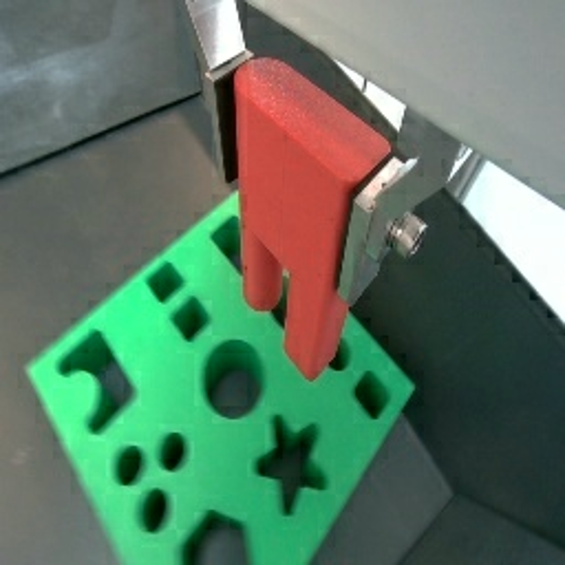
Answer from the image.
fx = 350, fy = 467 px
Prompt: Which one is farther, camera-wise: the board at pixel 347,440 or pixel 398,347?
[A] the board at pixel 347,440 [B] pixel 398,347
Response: B

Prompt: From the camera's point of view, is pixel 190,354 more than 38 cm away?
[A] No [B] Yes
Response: A

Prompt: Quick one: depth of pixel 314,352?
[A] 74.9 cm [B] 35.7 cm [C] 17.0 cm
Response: C

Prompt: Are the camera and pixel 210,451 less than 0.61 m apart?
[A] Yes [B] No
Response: A

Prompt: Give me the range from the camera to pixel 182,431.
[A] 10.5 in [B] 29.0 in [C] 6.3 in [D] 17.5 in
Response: A

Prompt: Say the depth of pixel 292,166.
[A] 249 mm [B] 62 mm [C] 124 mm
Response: C

